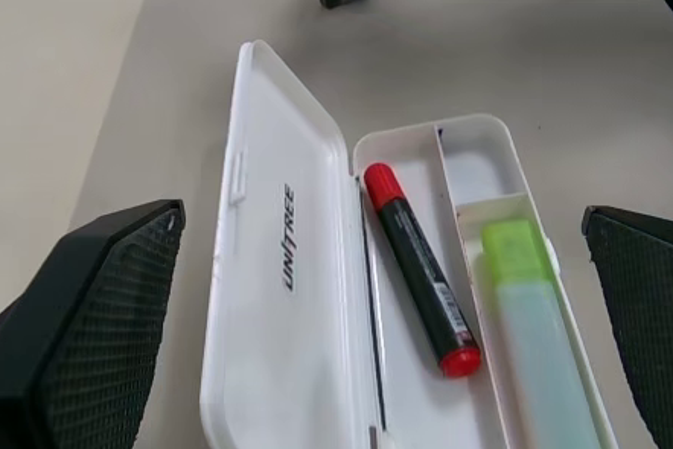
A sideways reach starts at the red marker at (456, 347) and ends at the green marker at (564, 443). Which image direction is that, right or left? Right.
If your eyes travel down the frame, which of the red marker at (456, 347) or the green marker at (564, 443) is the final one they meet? The green marker.
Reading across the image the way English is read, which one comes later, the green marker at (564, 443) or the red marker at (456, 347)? The green marker.
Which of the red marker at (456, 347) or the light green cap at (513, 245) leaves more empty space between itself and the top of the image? The red marker.
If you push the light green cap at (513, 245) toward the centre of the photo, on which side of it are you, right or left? Right.
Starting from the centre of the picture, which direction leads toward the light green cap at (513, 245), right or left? Right.
